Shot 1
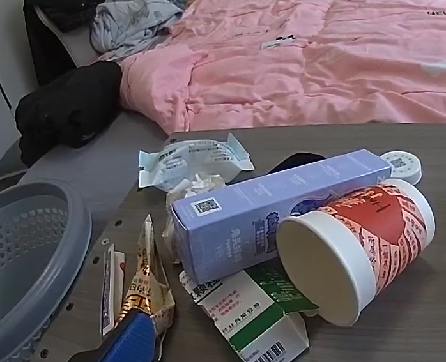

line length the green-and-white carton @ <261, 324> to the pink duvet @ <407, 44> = 27.1 inches
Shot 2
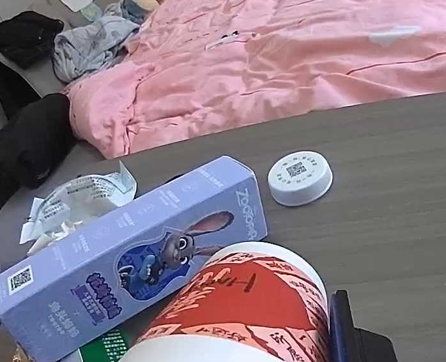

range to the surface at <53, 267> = 6.7 inches
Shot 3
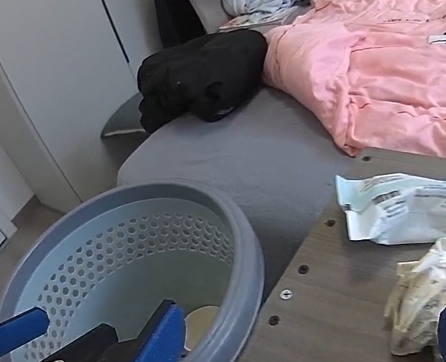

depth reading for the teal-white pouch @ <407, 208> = 9.8 inches
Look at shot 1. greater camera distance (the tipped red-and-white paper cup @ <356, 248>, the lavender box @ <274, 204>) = The lavender box
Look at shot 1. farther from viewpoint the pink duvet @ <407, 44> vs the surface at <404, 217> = The pink duvet @ <407, 44>
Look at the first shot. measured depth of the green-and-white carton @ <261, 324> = 8.1 inches
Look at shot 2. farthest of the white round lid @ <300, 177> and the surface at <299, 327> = The white round lid @ <300, 177>
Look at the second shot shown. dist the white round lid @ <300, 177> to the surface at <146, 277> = 4.2 inches
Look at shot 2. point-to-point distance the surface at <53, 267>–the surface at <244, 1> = 44.0 inches
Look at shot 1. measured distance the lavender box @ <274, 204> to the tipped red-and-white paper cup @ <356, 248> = 2.3 inches
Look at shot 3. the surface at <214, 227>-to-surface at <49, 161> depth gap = 42.4 inches
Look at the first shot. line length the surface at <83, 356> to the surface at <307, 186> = 7.1 inches
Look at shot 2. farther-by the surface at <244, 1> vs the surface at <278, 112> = 23.8 inches
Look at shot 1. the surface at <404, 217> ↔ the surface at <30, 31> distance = 69.1 inches
